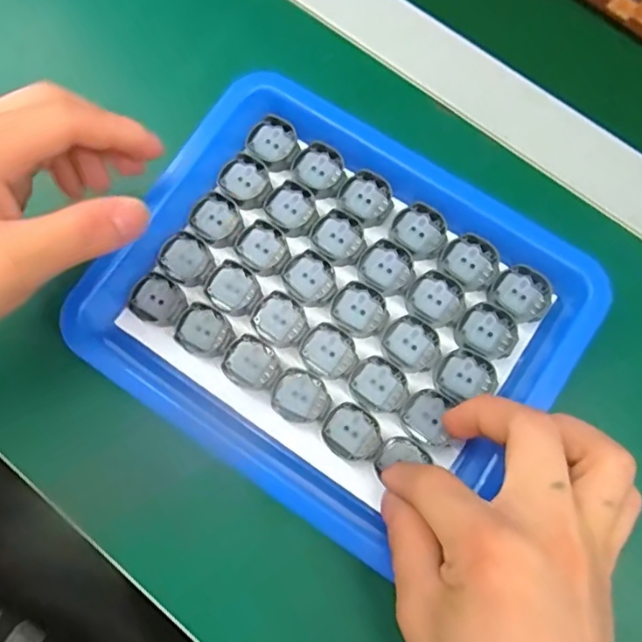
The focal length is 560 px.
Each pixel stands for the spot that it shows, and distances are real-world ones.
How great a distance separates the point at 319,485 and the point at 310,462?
0.012 m

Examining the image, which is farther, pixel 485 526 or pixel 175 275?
pixel 175 275

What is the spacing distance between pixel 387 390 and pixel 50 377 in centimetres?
18.7

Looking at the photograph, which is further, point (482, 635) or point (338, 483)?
point (338, 483)

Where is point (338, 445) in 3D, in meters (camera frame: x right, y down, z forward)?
(0.009, 0.060, 0.268)

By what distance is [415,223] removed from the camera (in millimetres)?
287

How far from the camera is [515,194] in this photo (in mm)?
333

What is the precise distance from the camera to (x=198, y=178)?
0.292 m

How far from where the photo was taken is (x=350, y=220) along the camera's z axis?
0.951ft

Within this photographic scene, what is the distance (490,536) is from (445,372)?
99mm

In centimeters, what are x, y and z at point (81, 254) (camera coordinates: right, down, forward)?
(-9.6, -2.7, 22.3)

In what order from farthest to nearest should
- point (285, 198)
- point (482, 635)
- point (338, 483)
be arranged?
point (285, 198) → point (338, 483) → point (482, 635)

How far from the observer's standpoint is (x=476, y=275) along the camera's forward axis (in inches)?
11.10

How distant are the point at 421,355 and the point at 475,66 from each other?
6.69 inches

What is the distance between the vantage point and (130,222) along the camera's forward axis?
0.231 metres

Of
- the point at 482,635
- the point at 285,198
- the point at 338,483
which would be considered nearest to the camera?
the point at 482,635

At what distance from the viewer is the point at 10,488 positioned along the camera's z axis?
0.369m

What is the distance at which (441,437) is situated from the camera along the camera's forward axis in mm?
265

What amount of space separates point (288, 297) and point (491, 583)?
0.159 m

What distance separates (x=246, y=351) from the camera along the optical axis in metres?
0.280

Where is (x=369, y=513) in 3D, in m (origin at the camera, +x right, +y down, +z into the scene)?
(0.022, 0.089, 0.258)

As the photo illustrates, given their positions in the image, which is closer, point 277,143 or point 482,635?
point 482,635

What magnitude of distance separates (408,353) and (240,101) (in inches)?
6.18
